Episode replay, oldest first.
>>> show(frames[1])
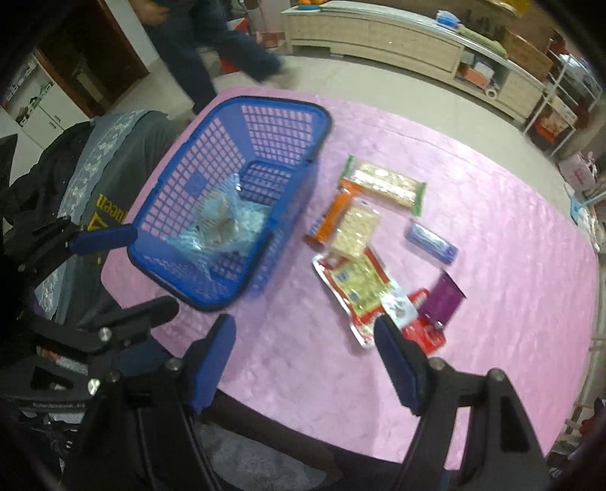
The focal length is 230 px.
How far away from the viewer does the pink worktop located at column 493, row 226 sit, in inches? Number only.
11.7
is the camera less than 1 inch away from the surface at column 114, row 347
Nope
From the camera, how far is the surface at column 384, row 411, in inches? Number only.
9.8
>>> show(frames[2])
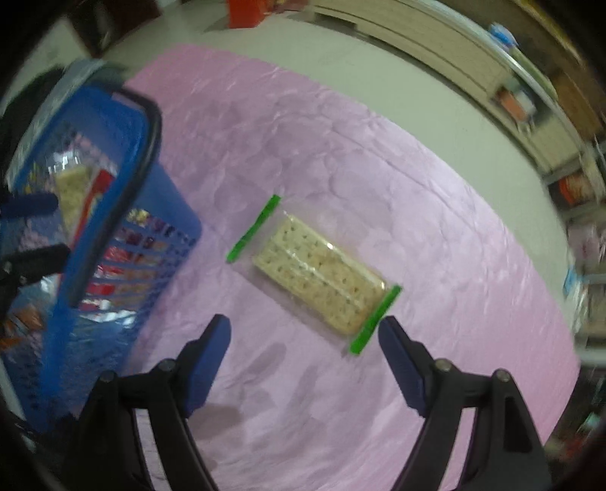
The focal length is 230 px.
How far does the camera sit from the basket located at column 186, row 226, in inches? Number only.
6.2
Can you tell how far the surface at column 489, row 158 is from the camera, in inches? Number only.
29.2
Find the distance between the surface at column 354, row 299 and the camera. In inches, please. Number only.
7.0
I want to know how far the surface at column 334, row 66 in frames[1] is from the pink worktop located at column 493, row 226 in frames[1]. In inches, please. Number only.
55.1
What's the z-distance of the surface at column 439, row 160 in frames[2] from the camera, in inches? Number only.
8.5
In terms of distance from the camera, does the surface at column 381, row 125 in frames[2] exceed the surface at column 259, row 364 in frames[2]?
Yep
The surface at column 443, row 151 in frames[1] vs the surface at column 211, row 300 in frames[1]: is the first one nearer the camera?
Nope
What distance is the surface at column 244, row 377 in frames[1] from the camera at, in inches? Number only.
11.0
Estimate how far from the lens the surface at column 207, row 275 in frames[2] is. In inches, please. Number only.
7.4
